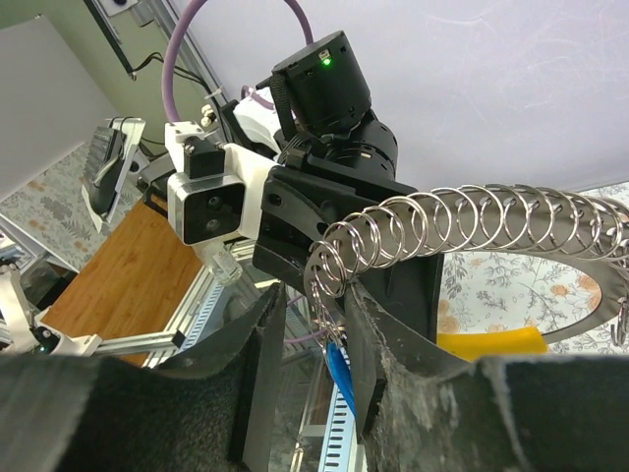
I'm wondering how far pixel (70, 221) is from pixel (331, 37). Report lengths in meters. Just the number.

2.350

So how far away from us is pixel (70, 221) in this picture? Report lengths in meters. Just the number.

2.135

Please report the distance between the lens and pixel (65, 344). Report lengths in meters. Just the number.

0.885

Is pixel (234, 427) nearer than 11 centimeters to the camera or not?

Yes.

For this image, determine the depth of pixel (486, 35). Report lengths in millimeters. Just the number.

592

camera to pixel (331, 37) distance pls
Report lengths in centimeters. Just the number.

24.5

